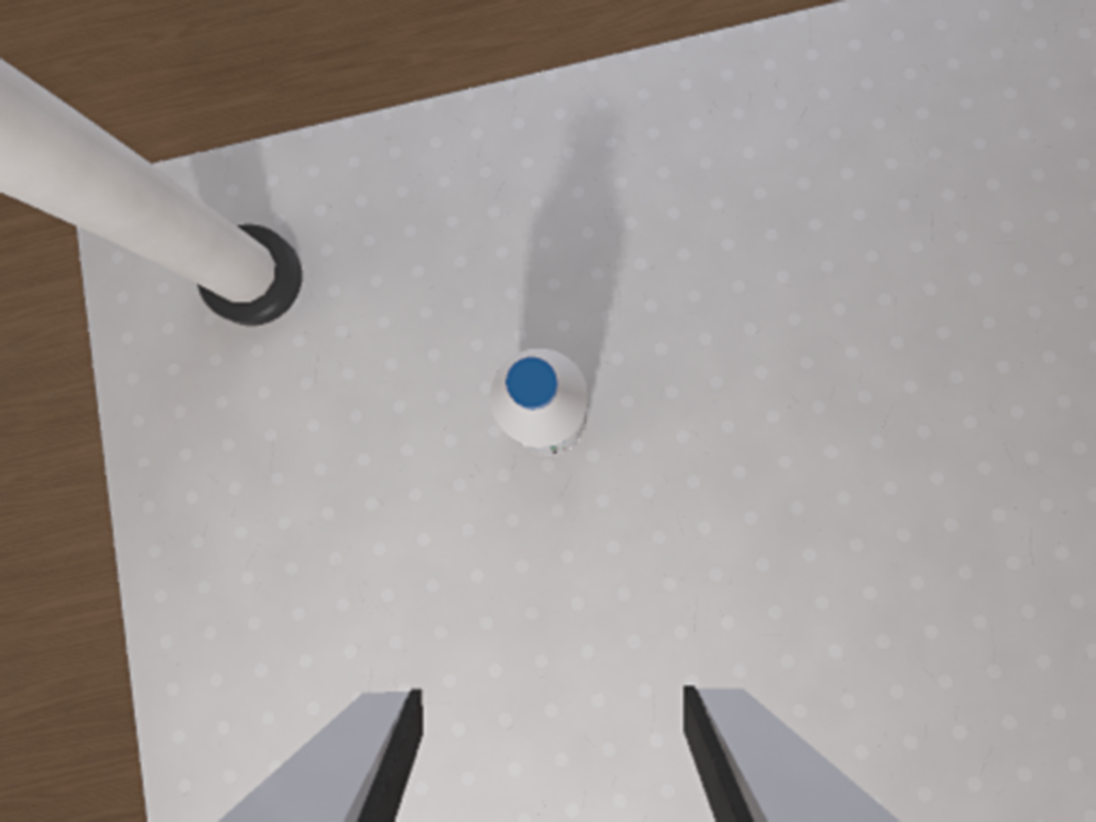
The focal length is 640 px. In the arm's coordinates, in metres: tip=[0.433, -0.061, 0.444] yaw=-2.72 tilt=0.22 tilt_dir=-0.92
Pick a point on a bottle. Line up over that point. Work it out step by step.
Bottle: at (538, 392)
Going straight down, the gripper lands at: (577, 534)
Error right in the picture ≈ -0.018 m
Error up in the picture ≈ 0.094 m
Picture right, in the arm's axes = (cos(yaw), sin(yaw)) = (cos(-2.72), sin(-2.72)) = (-0.912, -0.409)
Picture up, in the arm's axes = (-sin(yaw), cos(yaw)) = (0.409, -0.912)
Move = error right · picture right + error up · picture up = -0.018 · (-0.912, -0.409) + 0.094 · (0.409, -0.912) = (0.055, -0.078) m
Target = tip + move = (0.433, -0.061) + (0.055, -0.078) = (0.488, -0.139) m
Distance to move = √(0.055² + (-0.078)²) = 0.095 m
Lined up to begin with (within 0.02 m)? 0.095 ≥ 0.02, so no
